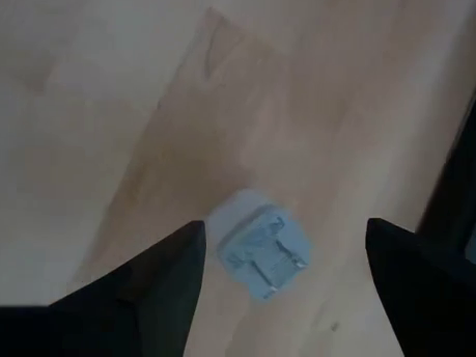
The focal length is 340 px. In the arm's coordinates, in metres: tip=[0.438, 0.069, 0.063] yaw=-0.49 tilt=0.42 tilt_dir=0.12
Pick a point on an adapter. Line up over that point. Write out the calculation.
Adapter: at (262, 246)
Where the gripper would land: (231, 194)
Offset right in the picture ≈ 0.004 m
Offset up in the picture ≈ -0.015 m
Picture right, in the arm's axes = (cos(yaw), sin(yaw)) = (cos(-0.49), sin(-0.49)) = (0.882, -0.471)
Picture up, in the arm's axes = (-sin(yaw), cos(yaw)) = (0.471, 0.882)
Move = offset right × picture right + offset up × picture up = 0.004 × (0.882, -0.471) + (-0.015) × (0.471, 0.882) = (-0.004, -0.015) m
Target = tip + move = (0.438, 0.069) + (-0.004, -0.015) = (0.434, 0.054) m
Length of the move = √((-0.004)² + (-0.015)²) = 0.016 m
Lined up to begin with (within 0.02 m)? 0.016 < 0.02, so yes
